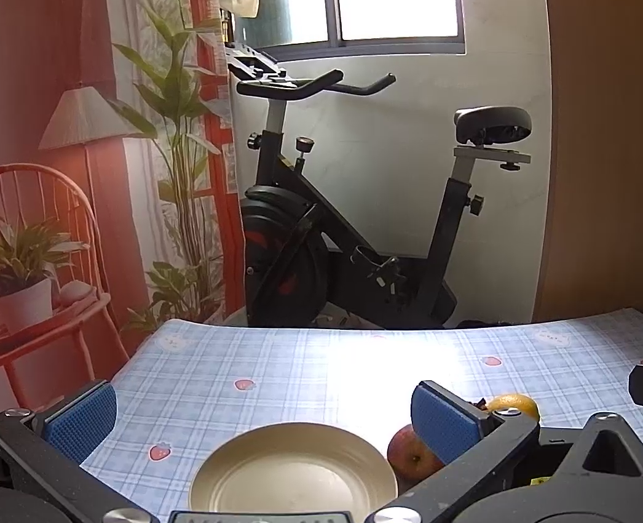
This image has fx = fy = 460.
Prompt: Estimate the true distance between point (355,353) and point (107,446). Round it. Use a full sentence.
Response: The direct distance between point (355,353) and point (107,446) works out to 37 centimeters.

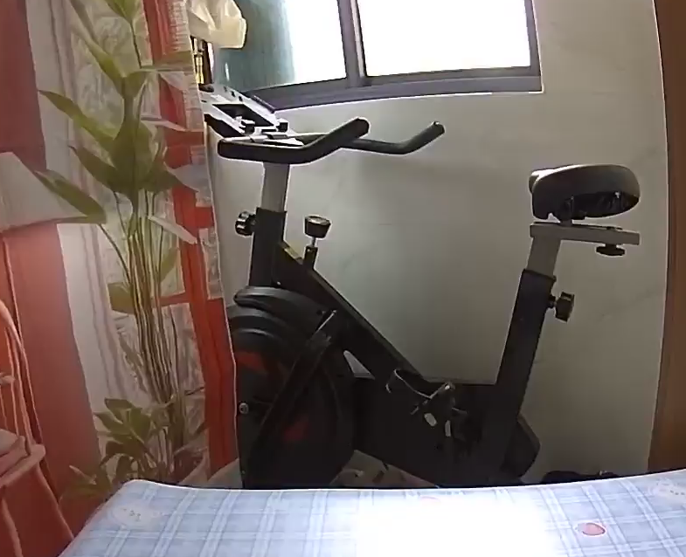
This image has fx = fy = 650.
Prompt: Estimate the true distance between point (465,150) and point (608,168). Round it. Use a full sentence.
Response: The direct distance between point (465,150) and point (608,168) works out to 51 centimeters.

